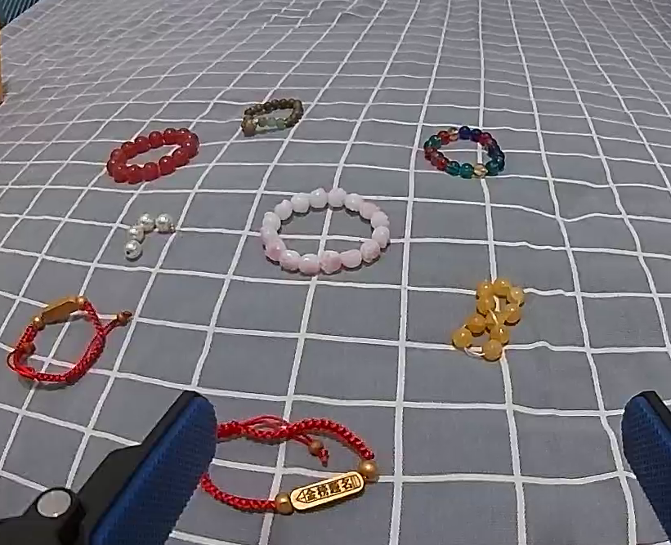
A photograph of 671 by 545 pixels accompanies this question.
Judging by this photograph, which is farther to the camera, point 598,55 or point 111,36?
point 111,36

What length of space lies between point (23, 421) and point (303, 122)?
0.31m

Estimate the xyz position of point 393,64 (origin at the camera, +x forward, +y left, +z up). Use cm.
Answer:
(50.1, -5.6, 22.0)

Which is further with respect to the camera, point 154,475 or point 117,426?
point 117,426

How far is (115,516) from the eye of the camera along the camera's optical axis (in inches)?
2.79

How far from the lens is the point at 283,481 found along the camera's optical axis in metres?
0.19

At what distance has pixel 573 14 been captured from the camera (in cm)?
65.9

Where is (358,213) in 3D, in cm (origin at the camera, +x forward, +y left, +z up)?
(31.3, -1.4, 3.7)

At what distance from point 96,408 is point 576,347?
0.24 m

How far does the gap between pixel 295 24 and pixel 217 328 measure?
522mm

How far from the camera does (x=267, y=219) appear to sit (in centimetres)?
30.4

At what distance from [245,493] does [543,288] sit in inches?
7.31

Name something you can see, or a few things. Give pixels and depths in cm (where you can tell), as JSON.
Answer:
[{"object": "pink bead bracelet", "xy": [326, 230]}, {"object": "engraved gold tag", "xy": [327, 493], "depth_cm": 18.2}, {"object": "multicoloured bead bracelet", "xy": [465, 153]}, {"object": "brown-green bead bracelet", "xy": [273, 116]}]

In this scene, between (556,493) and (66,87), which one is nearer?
(556,493)

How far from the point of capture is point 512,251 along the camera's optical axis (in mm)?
281

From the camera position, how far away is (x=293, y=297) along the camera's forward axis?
10.63 inches

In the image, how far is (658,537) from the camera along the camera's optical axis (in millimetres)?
154

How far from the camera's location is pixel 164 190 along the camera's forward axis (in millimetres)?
349
